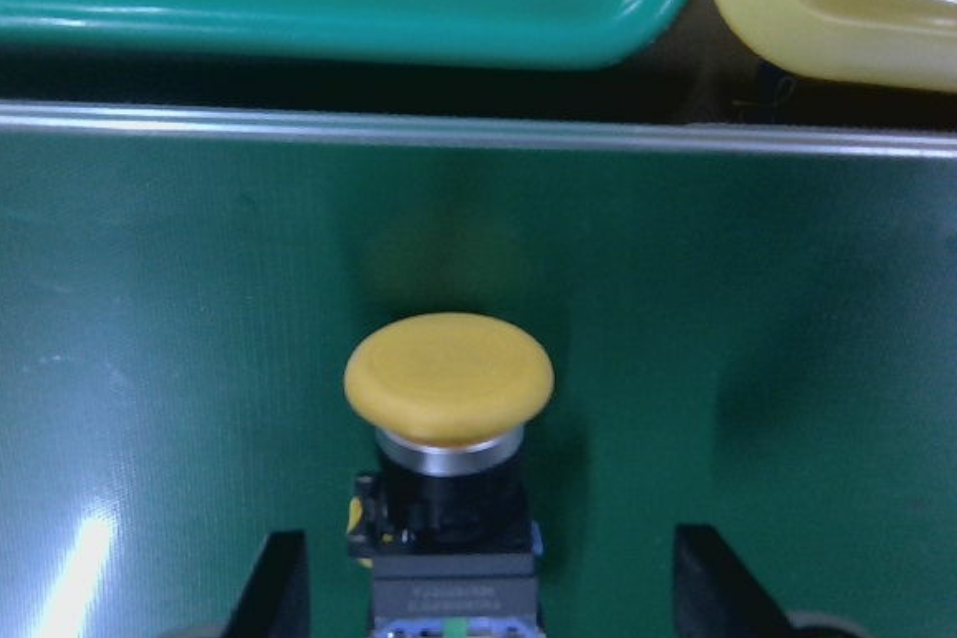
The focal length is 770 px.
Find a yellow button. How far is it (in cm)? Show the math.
Pixel: (444, 380)
Opposite edges: (345, 380), (552, 380)
Size in pixels = 552 - 345 = 207 px
True size: about 3.7 cm
Depth = focal length * true size / size in pixels = 770 * 3.7 / 207 = 13.8 cm
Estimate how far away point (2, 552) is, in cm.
17.9
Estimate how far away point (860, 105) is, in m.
0.206
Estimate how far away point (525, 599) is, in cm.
14.0
